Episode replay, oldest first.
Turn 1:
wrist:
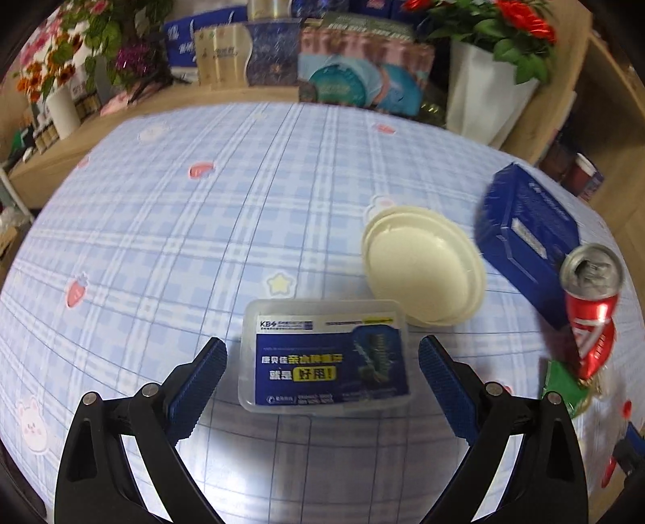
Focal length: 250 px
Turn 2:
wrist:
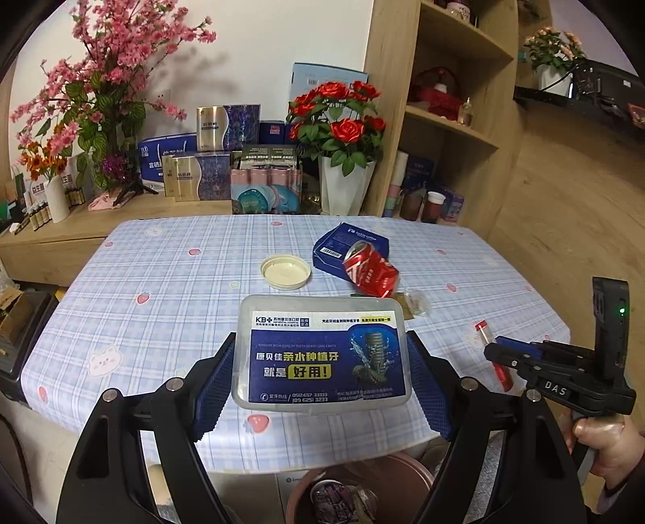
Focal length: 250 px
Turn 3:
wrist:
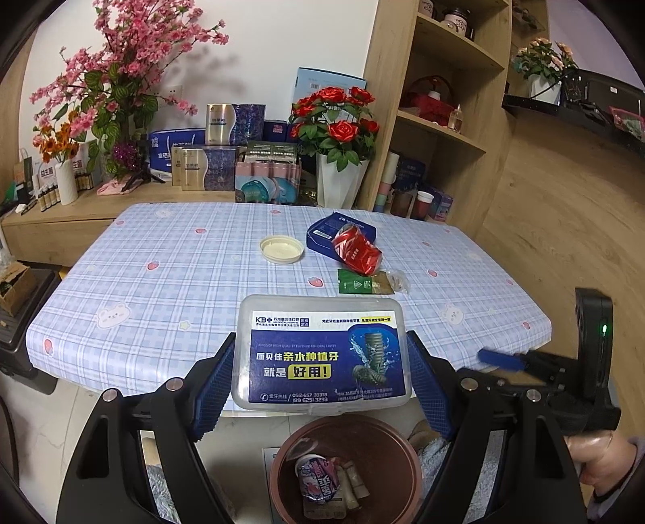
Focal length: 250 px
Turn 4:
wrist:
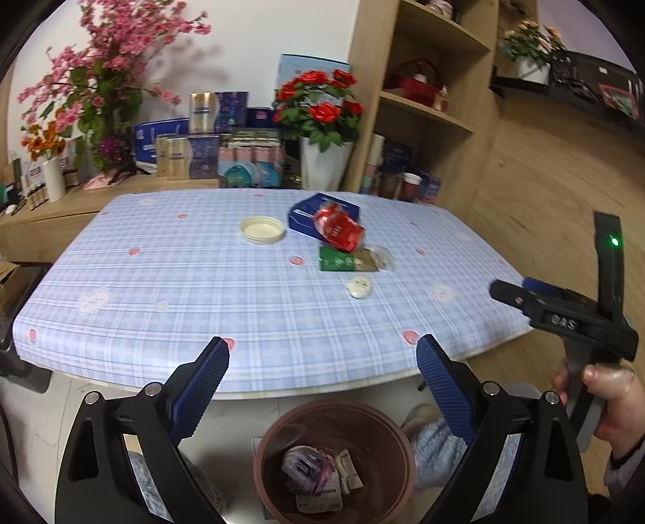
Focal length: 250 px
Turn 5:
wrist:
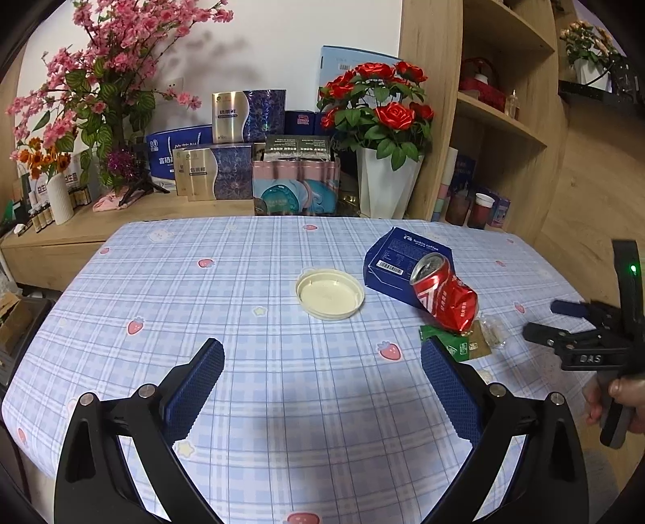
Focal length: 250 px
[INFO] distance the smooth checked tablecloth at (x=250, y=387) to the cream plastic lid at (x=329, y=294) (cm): 16.9
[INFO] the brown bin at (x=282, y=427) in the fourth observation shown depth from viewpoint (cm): 34.6
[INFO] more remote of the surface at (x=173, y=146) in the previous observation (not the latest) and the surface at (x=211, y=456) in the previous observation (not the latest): surface at (x=173, y=146) in the previous observation (not the latest)
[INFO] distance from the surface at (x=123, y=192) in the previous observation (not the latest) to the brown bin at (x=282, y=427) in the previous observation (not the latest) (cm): 91.0
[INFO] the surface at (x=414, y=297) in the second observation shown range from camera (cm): 41.5
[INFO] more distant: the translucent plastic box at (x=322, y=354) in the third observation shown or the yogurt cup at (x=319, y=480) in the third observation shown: yogurt cup
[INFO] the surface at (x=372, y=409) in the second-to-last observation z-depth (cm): 38.3
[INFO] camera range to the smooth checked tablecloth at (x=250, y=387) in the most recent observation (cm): 21.9
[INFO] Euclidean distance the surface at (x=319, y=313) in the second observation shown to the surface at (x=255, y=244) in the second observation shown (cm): 45.5
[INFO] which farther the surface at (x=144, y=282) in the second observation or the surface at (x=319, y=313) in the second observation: surface at (x=144, y=282) in the second observation
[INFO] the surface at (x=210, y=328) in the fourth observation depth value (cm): 29.3
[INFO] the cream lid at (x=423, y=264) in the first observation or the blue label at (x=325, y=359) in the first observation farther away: cream lid
